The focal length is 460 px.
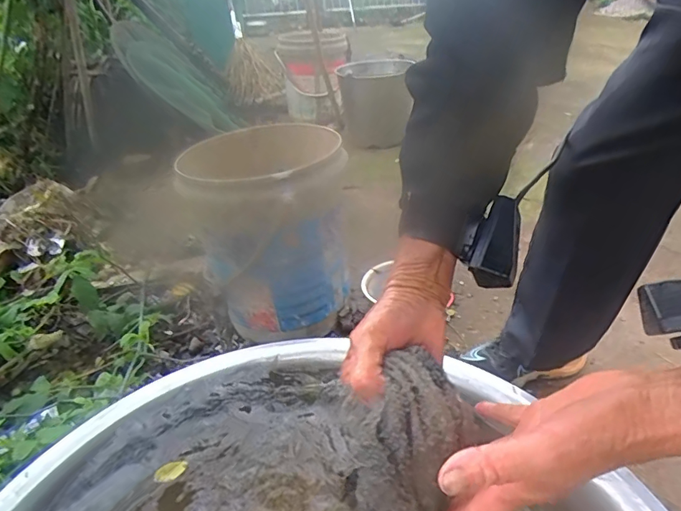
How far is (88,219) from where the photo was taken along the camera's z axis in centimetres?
132.3

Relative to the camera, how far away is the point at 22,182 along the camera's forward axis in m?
1.873

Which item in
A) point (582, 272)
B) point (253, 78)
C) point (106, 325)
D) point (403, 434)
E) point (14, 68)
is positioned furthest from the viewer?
point (253, 78)

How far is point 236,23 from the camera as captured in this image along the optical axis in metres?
2.544

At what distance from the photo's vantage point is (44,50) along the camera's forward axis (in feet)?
6.218

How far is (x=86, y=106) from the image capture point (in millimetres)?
1828

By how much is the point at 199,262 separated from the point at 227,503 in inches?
27.86

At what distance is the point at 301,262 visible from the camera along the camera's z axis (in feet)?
2.561

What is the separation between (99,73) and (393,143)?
1.238 m

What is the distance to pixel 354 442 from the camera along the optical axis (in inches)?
11.09

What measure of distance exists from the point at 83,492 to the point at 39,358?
53.8 cm

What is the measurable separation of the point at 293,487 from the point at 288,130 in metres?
0.692

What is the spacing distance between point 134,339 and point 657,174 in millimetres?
763

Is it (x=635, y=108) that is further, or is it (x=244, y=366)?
(x=244, y=366)

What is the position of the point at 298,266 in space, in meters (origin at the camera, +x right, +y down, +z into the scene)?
(-0.072, 0.018, 0.779)

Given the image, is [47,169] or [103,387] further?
[47,169]

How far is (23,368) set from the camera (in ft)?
2.817

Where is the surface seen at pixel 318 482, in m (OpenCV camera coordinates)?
(-0.024, 0.244, 0.491)

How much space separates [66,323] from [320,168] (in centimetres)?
66.8

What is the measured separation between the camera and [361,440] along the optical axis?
277 mm

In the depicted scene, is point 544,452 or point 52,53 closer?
point 544,452

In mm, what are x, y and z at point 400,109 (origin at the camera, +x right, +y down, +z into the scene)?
(255, -613, 1920)

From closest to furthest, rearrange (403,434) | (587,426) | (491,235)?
(587,426), (403,434), (491,235)
